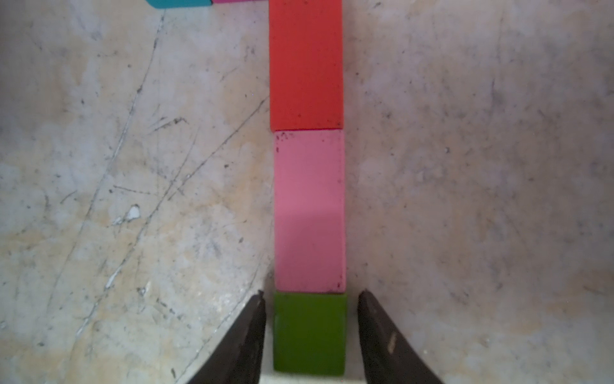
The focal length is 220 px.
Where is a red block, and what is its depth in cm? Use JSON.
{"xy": [305, 31], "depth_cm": 8.6}
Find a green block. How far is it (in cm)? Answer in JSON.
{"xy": [310, 316], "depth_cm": 8.6}
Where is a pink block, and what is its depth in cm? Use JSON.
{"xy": [310, 152], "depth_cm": 8.6}
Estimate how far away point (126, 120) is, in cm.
10.6
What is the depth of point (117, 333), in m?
0.105
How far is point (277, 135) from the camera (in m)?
0.087
